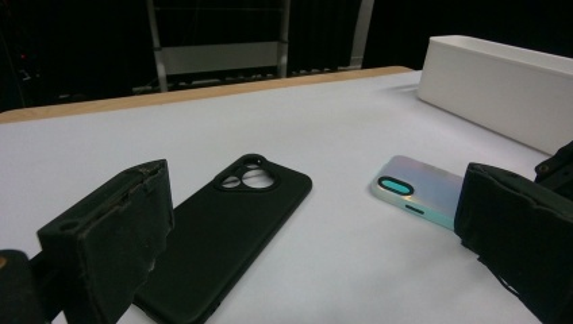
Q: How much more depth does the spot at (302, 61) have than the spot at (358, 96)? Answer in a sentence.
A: Along the optical axis, the spot at (302, 61) is offset behind the spot at (358, 96) by 2015 mm.
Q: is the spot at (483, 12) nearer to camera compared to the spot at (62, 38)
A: Yes
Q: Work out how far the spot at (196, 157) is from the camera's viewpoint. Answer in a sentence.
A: The spot at (196, 157) has a depth from the camera of 304 mm.
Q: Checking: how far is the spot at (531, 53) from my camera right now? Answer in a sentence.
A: The distance from the camera to the spot at (531, 53) comes out to 419 mm.
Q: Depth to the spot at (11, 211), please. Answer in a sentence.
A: The spot at (11, 211) is at a depth of 225 mm.
